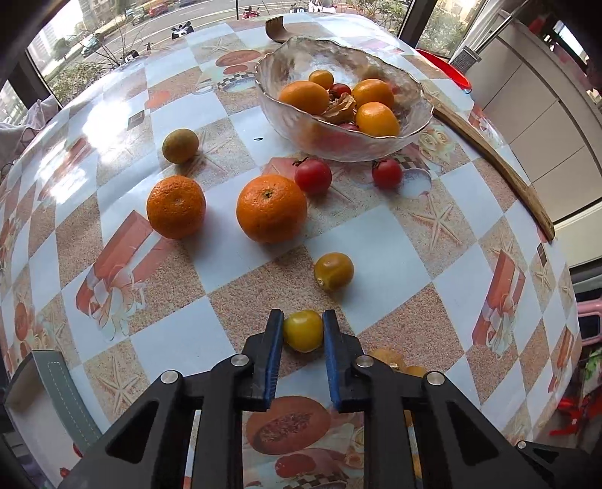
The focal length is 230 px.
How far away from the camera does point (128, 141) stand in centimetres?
14.8

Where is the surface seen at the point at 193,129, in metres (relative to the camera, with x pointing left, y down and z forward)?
(0.090, -0.105, 0.155)

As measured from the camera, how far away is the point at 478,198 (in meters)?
0.166

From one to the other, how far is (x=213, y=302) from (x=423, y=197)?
165mm

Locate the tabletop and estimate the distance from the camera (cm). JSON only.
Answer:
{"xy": [376, 245], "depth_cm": 14.4}

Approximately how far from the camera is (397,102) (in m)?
0.153

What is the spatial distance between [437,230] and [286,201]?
116 mm

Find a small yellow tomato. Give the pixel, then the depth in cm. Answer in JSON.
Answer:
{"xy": [303, 331], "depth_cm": 11.0}

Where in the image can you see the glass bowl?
[286, 113]

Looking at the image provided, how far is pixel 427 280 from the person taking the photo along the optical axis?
0.142 metres

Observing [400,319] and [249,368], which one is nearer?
[249,368]

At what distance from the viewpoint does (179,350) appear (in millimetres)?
117

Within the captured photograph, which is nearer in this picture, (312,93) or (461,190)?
(312,93)

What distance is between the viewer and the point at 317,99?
5.36 inches

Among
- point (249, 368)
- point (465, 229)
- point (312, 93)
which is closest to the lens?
point (249, 368)

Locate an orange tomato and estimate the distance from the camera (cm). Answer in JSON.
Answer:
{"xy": [334, 272], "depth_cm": 12.0}

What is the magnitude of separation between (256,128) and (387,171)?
0.103 metres

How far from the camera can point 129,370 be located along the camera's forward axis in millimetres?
108

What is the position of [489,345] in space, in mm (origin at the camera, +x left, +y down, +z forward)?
(-152, 72, 134)

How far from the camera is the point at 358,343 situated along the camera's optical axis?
0.094 meters
